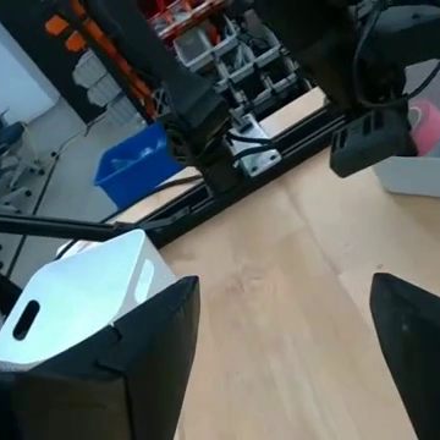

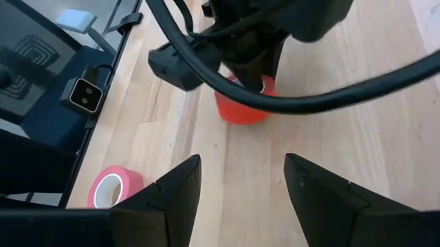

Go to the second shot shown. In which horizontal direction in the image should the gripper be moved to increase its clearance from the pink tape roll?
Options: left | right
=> right
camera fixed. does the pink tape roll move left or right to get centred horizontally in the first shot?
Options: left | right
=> left
